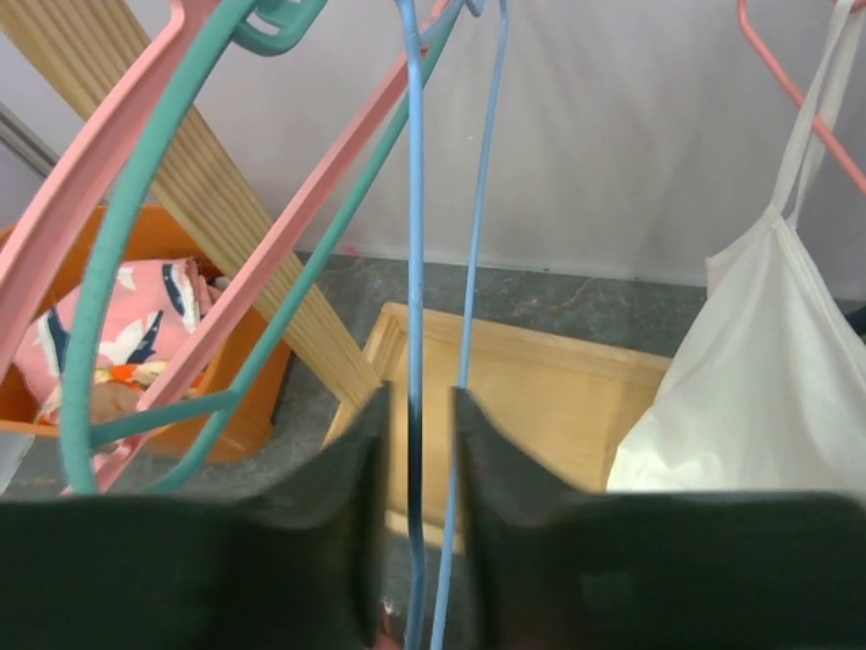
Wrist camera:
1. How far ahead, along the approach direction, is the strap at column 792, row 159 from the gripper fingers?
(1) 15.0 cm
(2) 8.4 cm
1
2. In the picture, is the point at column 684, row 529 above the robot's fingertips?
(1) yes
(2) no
2
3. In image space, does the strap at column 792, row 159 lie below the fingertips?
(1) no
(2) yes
1
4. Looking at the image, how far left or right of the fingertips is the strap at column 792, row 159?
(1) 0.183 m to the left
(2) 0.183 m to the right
2
